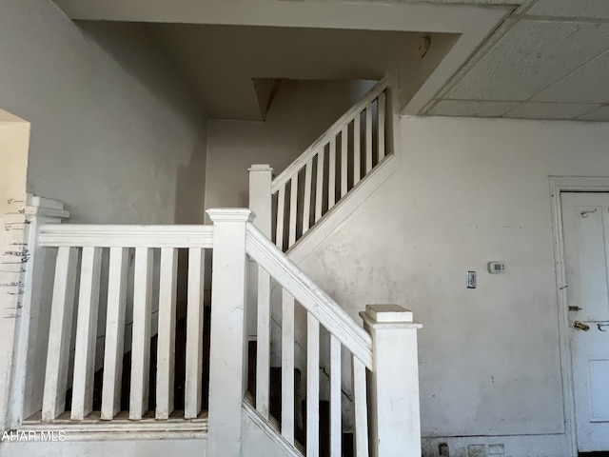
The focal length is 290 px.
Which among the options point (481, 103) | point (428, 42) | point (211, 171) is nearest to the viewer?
point (428, 42)

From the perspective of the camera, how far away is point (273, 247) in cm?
121

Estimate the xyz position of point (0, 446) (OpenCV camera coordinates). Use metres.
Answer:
(-1.12, 0.80, 1.08)

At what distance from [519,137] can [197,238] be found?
2.58 metres

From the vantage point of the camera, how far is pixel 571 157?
237cm

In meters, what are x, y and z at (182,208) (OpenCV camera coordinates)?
(-1.17, -0.20, 2.80)

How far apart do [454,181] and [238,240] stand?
6.20 ft

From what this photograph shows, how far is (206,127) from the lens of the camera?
3.48 m

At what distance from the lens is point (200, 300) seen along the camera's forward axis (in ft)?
3.97

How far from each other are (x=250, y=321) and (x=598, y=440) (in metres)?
2.74

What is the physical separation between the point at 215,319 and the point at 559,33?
2.06 metres

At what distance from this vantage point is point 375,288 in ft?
7.31

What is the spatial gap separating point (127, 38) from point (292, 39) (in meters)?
1.10

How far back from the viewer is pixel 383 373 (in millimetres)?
1135

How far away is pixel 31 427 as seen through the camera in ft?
3.63

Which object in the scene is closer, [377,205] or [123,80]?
[123,80]

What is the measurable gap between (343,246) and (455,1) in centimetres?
152

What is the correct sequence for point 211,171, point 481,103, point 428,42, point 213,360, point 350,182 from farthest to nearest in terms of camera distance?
point 211,171 → point 350,182 → point 481,103 → point 428,42 → point 213,360

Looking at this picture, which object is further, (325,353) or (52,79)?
(325,353)

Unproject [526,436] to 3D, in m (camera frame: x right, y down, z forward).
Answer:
(1.63, 1.53, 2.15)

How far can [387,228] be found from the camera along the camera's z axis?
226cm

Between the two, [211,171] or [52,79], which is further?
[211,171]

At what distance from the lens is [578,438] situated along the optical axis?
2178 millimetres
